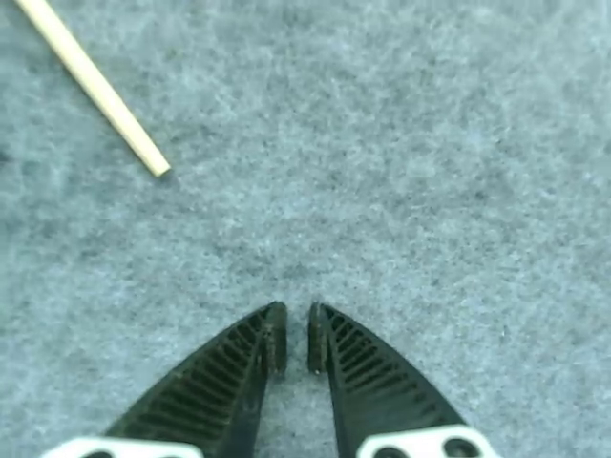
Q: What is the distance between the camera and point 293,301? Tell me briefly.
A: Looks like 11.9 cm.
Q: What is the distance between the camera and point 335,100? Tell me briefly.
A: Looks like 11.5 cm.
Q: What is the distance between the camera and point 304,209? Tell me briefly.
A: Looks like 11.7 cm.
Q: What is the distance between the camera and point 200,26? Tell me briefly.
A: Looks like 10.9 cm.
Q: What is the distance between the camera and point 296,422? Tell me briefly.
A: Looks like 12.4 cm.
